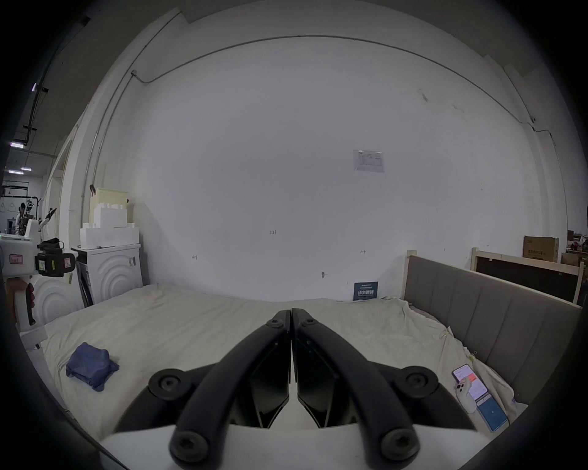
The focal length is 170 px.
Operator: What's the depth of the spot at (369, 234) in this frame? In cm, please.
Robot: The spot at (369, 234) sits about 111.4cm away.
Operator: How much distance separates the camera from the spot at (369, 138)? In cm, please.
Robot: Depth: 108.4cm.
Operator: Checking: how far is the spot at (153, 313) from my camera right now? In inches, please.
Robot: Depth: 27.8in.
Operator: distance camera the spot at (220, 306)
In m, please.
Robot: Somewhere near 0.958m.
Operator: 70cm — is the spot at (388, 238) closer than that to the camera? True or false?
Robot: False
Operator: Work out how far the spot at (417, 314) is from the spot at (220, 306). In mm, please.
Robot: Close to 1135mm.
